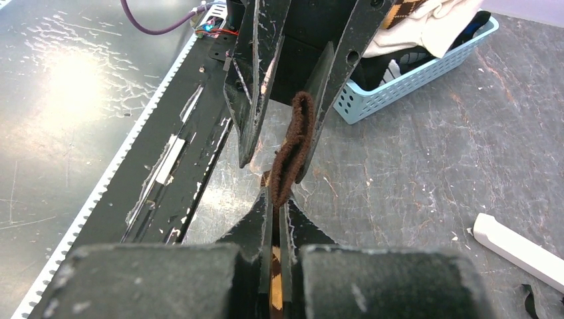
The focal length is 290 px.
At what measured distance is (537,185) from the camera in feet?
1.358

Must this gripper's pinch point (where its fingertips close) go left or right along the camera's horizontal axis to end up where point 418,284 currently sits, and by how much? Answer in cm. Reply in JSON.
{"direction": "right", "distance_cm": 1.6}

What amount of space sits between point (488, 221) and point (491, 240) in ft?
0.076

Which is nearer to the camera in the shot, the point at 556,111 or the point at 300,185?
the point at 300,185

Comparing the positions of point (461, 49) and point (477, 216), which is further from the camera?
point (461, 49)

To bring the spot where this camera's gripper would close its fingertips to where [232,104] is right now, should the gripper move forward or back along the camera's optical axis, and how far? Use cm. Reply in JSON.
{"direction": "forward", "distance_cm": 4.7}

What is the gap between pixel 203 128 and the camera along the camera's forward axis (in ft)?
1.378

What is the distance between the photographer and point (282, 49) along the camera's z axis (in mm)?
195

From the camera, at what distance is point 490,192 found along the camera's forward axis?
0.404m

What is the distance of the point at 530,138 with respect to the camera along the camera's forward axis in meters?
0.452

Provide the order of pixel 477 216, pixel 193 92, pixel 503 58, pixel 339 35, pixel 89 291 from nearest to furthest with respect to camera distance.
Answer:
pixel 89 291 < pixel 339 35 < pixel 477 216 < pixel 193 92 < pixel 503 58

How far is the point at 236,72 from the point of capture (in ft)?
0.647

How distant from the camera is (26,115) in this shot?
410 millimetres

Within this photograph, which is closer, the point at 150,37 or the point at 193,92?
the point at 193,92

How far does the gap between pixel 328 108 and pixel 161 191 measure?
0.923 feet

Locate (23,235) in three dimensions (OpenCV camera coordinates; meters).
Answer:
(-0.303, 0.089, 0.336)

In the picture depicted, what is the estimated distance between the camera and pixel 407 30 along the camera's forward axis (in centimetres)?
39.8

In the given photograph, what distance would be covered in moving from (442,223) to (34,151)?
55.5cm

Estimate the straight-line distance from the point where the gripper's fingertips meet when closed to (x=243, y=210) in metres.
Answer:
0.230

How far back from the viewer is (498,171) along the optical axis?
0.420 meters

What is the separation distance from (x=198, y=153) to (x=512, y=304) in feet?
1.419

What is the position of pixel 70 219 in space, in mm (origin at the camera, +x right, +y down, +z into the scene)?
(-256, 72, 348)

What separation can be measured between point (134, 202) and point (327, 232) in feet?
0.809

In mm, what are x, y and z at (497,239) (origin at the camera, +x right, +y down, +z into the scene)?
(266, 97, 350)

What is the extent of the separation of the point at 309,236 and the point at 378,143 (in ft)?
1.236

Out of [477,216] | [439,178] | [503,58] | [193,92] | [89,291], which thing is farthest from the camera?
[503,58]

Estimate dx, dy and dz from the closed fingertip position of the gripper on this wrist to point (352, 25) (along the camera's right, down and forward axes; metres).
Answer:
(0.043, -0.095, 0.016)
